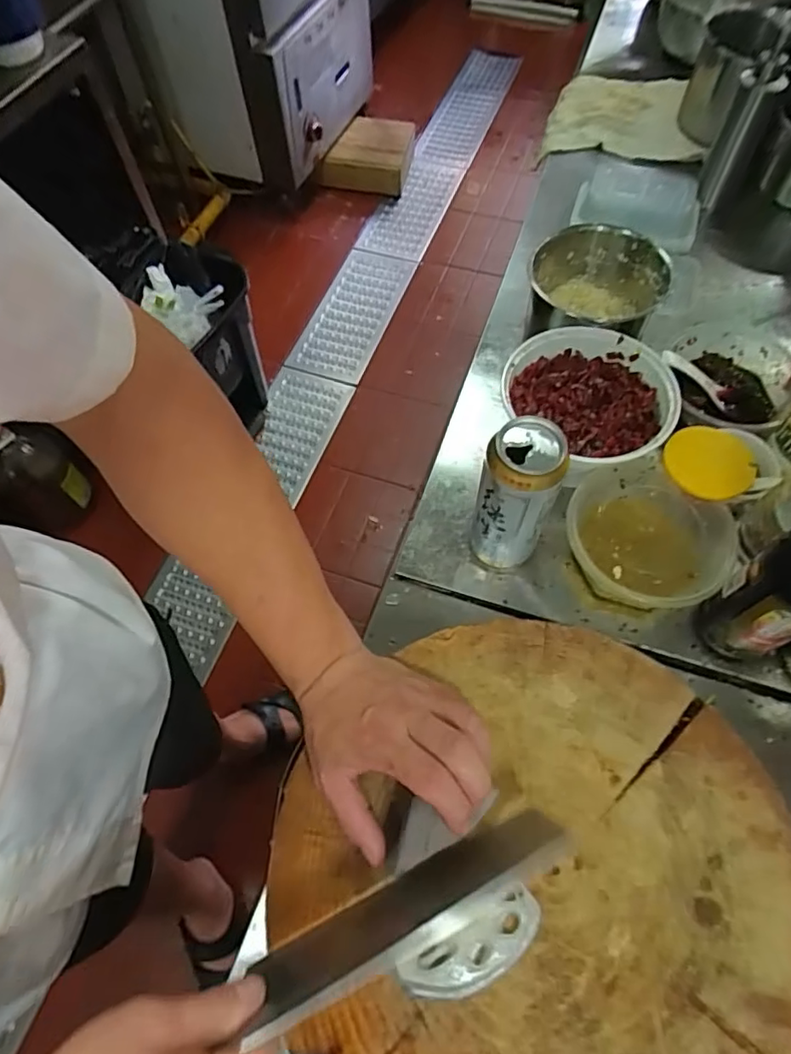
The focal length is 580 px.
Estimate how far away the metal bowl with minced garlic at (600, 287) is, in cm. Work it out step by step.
Opposite edges: (529, 279), (671, 279)
Actual size ≈ 16.5 cm
Apparent size = 671 − 529 = 142 px
Depth = focal length × actual size ÷ apparent size = 580 × 16.5 ÷ 142 = 67.4 cm
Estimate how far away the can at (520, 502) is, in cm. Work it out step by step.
Opposite edges: (542, 418), (486, 567)
Actual size ≈ 14.1 cm
Apparent size = √((542 − 486)² + (567 − 418)²) = 159 px
Depth = focal length × actual size ÷ apparent size = 580 × 14.1 ÷ 159 = 51.4 cm
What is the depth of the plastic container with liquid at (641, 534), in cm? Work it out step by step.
Opposite edges: (566, 534), (738, 535)
Actual size ≈ 16.2 cm
Apparent size = √((738 − 566)² + (535 − 534)²) = 172 px
Depth = focal length × actual size ÷ apparent size = 580 × 16.2 ÷ 172 = 54.6 cm
